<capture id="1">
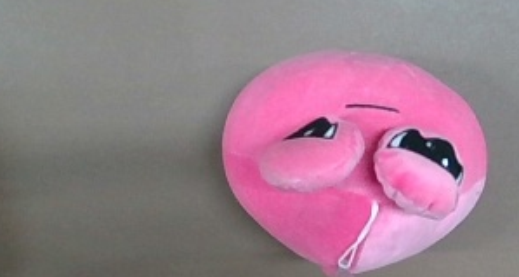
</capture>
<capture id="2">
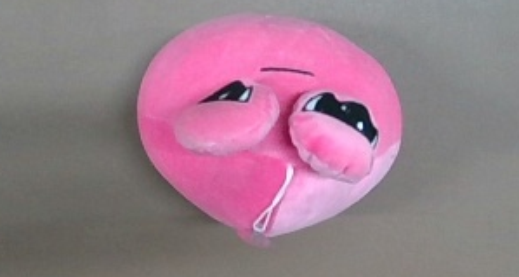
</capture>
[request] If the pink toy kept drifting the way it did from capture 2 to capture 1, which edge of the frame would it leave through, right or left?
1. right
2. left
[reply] 1. right
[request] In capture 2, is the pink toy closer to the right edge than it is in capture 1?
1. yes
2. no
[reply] 2. no
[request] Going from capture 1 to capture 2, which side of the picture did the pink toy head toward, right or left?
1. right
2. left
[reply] 2. left
